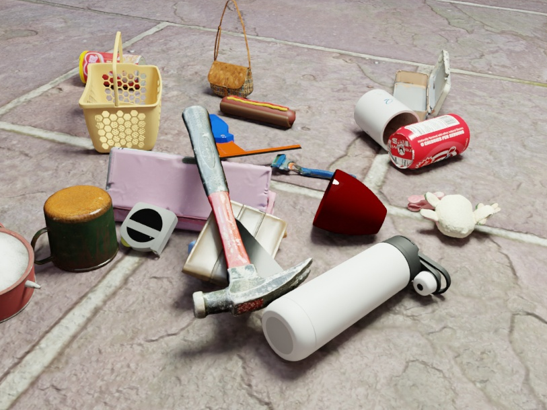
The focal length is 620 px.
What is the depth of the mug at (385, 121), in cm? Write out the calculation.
Edge pixels: (354, 107), (420, 120)
Actual span parallel to the image plane: about 12.3 cm
Span in pixels = sqrt((420 - 354)^2 + (120 - 107)^2) = 67 px
Distance from the camera = focal length * actual span / span in pixels = 620 * 12.3 / 67 = 113.8 cm
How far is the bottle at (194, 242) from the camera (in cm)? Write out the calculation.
Edge pixels: (187, 247), (285, 231)
Actual span parallel to the image plane: about 13.0 cm
Span in pixels = sqrt((285 - 187)^2 + (247 - 231)^2) = 99 px
Distance from the camera = focal length * actual span / span in pixels = 620 * 13.0 / 99 = 81.4 cm
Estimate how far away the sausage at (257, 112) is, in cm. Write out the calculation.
Edge pixels: (220, 102), (295, 119)
Actual span parallel to the image plane: about 14.6 cm
Span in pixels = sqrt((295 - 220)^2 + (119 - 102)^2) = 77 px
Distance from the camera = focal length * actual span / span in pixels = 620 * 14.6 / 77 = 117.6 cm
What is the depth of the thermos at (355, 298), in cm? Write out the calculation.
Edge pixels: (266, 340), (433, 260)
Actual span parallel to the image plane: about 21.7 cm
Span in pixels = sqrt((433 - 266)^2 + (340 - 260)^2) = 185 px
Distance from the camera = focal length * actual span / span in pixels = 620 * 21.7 / 185 = 72.7 cm
